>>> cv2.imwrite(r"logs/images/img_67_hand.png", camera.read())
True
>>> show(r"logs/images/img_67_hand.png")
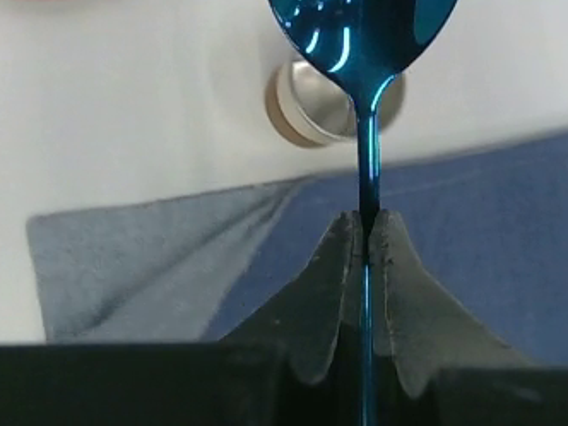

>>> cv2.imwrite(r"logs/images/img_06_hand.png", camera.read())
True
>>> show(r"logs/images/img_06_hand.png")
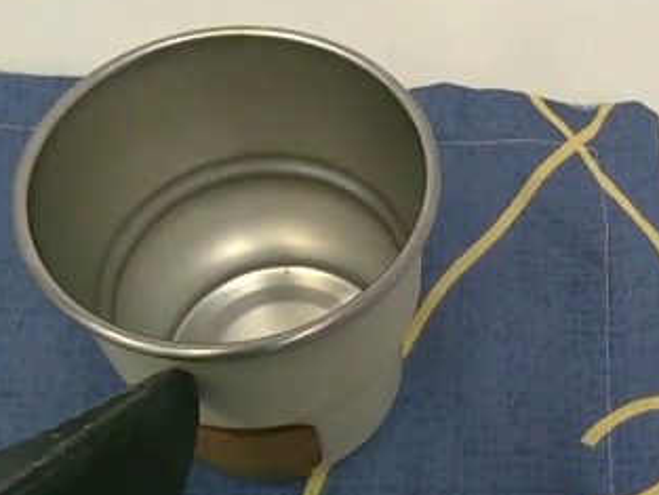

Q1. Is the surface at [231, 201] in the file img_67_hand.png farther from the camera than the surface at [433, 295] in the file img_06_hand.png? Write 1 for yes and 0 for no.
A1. 1

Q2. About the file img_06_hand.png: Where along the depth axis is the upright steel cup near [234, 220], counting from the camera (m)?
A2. 0.201 m.

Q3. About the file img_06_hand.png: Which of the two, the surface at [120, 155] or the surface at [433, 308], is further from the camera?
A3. The surface at [433, 308].

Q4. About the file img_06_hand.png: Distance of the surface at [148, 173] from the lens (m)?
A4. 0.185 m.

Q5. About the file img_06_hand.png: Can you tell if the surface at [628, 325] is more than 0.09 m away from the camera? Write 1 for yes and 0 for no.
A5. 1

